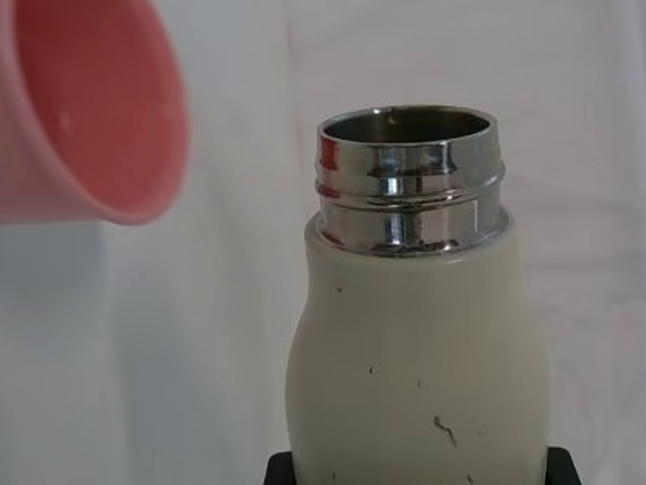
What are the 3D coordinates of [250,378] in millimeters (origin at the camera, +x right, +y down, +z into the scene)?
(-46, 89, 402)

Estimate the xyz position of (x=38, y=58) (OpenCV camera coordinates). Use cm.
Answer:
(-7.8, -5.0, 18.1)

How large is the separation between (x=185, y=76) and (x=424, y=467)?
307 millimetres

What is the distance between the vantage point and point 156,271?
0.32 meters

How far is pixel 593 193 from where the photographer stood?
482mm

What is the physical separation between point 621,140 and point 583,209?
6.4 cm

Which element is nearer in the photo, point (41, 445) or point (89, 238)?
point (41, 445)

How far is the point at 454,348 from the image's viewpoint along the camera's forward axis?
123 millimetres

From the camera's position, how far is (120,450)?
266 millimetres

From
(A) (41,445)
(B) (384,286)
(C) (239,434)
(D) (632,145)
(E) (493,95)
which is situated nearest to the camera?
(B) (384,286)

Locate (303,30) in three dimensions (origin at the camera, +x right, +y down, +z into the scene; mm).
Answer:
(-16, -193, 571)

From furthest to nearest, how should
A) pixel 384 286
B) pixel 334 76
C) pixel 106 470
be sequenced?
pixel 334 76
pixel 106 470
pixel 384 286

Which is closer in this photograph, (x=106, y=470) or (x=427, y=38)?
(x=106, y=470)

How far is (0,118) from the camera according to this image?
0.13m

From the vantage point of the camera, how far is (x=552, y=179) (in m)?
0.49

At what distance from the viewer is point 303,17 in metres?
0.57

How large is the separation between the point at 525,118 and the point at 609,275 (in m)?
0.15

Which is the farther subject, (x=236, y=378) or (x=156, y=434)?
(x=236, y=378)

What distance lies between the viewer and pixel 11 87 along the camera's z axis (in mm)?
124

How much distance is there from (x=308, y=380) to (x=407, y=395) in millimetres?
24

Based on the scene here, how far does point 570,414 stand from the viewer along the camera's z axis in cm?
47.7

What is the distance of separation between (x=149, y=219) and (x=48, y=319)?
105 millimetres

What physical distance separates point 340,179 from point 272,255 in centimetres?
35.0
